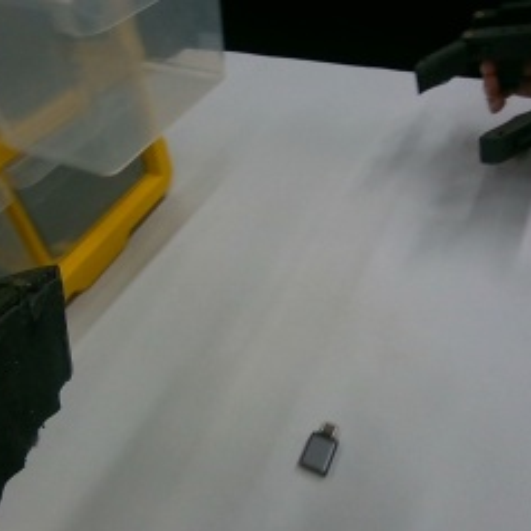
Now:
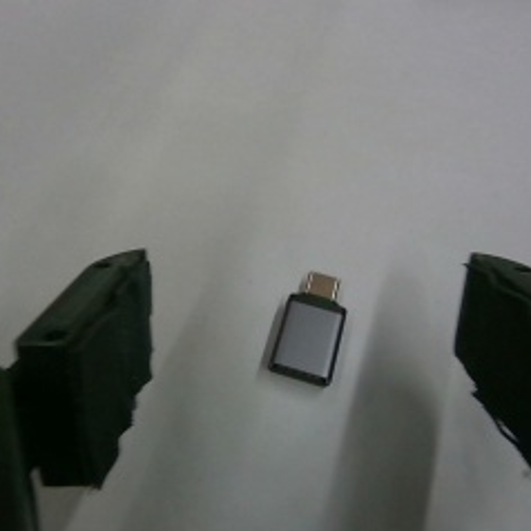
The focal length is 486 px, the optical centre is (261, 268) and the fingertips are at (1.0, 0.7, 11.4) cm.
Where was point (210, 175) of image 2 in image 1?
[281, 368]
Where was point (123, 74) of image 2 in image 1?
[243, 312]
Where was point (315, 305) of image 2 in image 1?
[323, 438]
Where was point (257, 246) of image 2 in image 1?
[301, 406]
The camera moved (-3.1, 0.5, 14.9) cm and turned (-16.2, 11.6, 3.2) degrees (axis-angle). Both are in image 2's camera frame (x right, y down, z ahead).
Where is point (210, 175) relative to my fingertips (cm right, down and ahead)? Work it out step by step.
Match in image 1: (281, 368)
Lens distortion: small
Without the rotation = (281, 368) rotated by (16.2, -11.6, -3.2) degrees = (184, 231)
Disparity in y = 231 - 175 = 56 px
Pixels from centre = 231 - 268 = -37 px
Depth = (focal length * move down - pixels from centre * move ahead) / disparity = (486 * 0.5 - (-37) * 14.9) / 56 = (243 - (-551.3)) / 56 = 794.3 / 56 = 14.2 cm
Right of the camera = (x - centre x) * depth / focal length = (210 - 261) * 14.2 / 486 = -1.5 cm
Down from the camera = (y - centre y) * depth / focal length = (175 - 268) * 14.2 / 486 = -2.7 cm
Offset = (right, down, depth) - fingertips = (-1.5, -2.7, 14.2) - (1.0, 0.7, 11.4) = (-2.5, -3.4, 2.8) cm
Between the fingers? no
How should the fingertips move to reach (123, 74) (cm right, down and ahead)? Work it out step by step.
Match in image 1: (243, 312)
Lens distortion: small
Without the rotation = (243, 312) rotated by (16.2, -11.6, -3.2) degrees = (139, 176)
Disparity in y = 176 - 74 = 102 px
Pixels from centre = 176 - 268 = -92 px
Depth = (focal length * move down - pixels from centre * move ahead) / disparity = (486 * 0.5 - (-92) * 14.9) / 102 = (243 - (-1370.8)) / 102 = 1613.8 / 102 = 15.8 cm
Right of the camera = (x - centre x) * depth / focal length = (123 - 261) * 15.8 / 486 = -4.5 cm
Down from the camera = (y - centre y) * depth / focal length = (74 - 268) * 15.8 / 486 = -6.3 cm
Offset = (right, down, depth) - fingertips = (-4.5, -6.3, 15.8) - (1.0, 0.7, 11.4) = (-5.5, -7.0, 4.4) cm
Between the fingers? no
